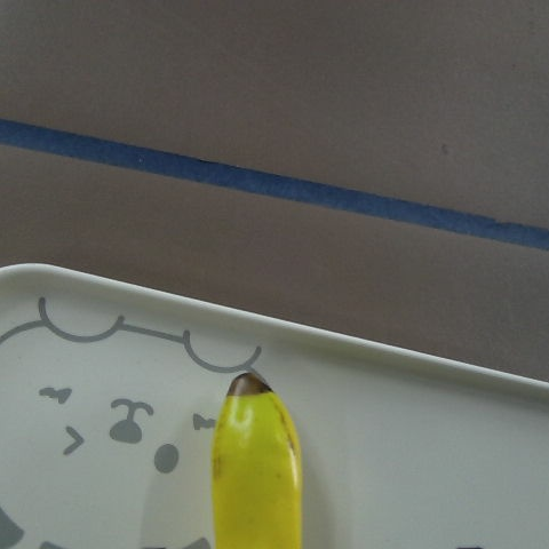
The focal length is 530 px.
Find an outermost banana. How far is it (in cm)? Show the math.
Pixel: (256, 452)
Edge pixels: (212, 460), (300, 460)
Apparent size = 300 − 212 = 88 px
True size ≈ 3.0 cm
Depth = focal length × true size ÷ apparent size = 530 × 3.0 ÷ 88 = 18.1 cm
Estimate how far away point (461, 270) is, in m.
0.237
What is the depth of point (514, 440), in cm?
22.8
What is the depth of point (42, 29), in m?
0.216
